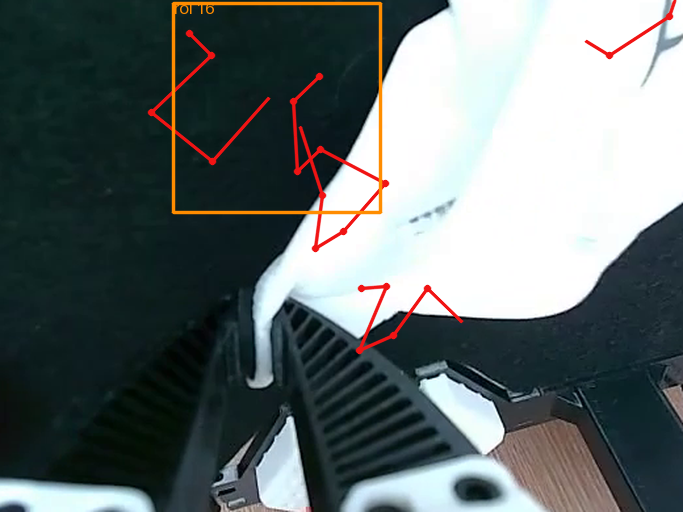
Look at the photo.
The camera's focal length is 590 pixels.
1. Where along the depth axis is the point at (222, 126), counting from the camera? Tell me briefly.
12.4cm or so.
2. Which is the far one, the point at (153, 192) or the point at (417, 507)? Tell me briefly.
Looks like the point at (153, 192).
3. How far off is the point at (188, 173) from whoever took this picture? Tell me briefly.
Estimated at 13.1cm.
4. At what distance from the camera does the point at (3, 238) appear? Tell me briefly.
Looks like 13.2cm.
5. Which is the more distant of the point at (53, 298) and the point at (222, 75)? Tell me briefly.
The more distant is the point at (53, 298).
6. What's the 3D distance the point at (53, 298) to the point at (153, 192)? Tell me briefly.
Estimated: 4.5cm.
